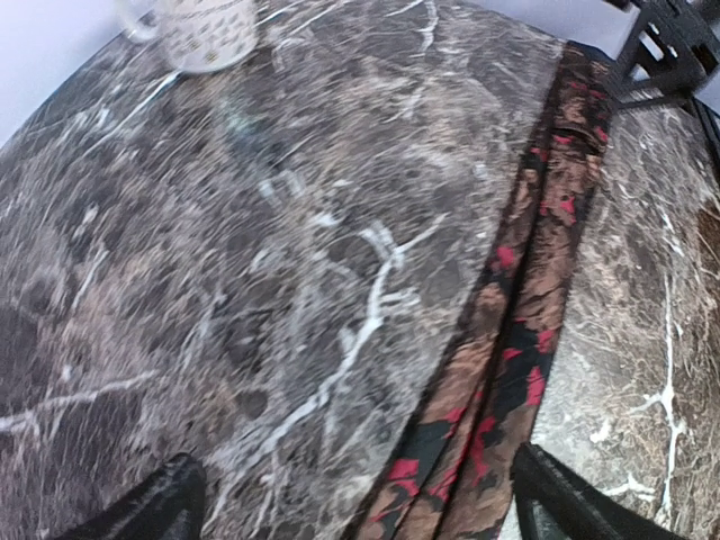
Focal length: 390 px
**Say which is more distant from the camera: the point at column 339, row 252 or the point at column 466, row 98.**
the point at column 466, row 98

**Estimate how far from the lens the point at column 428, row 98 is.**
29.2 cm

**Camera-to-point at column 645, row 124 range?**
32.1 cm

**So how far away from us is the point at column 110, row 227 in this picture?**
22.0 cm

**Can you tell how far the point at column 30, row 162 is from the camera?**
24.2 cm

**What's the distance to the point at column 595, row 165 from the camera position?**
27.3 cm

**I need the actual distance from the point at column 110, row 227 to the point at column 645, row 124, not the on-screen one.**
51.5 cm

